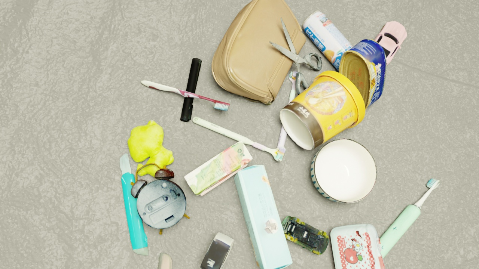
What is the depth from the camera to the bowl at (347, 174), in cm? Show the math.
Opposite edges: (310, 171), (376, 171)
True size across the view ≈ 12.4 cm
Size in the image = 376 - 310 = 66 px
Focal length ≈ 340 px
Distance from the camera = focal length * true size / size in the image = 340 * 12.4 / 66 = 63.9 cm
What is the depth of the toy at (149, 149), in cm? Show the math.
Opposite edges: (134, 127), (154, 175)
True size across the view ≈ 9.7 cm
Size in the image = sqrt((154 - 134)^2 + (175 - 127)^2) = 52 px
Distance from the camera = focal length * true size / size in the image = 340 * 9.7 / 52 = 63.4 cm
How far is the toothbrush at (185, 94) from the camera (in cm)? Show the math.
Opposite edges: (140, 82), (228, 107)
True size across the view ≈ 17.5 cm
Size in the image = sqrt((228 - 140)^2 + (107 - 82)^2) = 91 px
Distance from the camera = focal length * true size / size in the image = 340 * 17.5 / 91 = 65.4 cm
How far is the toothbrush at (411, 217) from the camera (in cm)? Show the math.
Opposite edges: (439, 180), (380, 249)
True size across the view ≈ 17.1 cm
Size in the image = sqrt((439 - 380)^2 + (249 - 180)^2) = 91 px
Distance from the camera = focal length * true size / size in the image = 340 * 17.1 / 91 = 63.9 cm
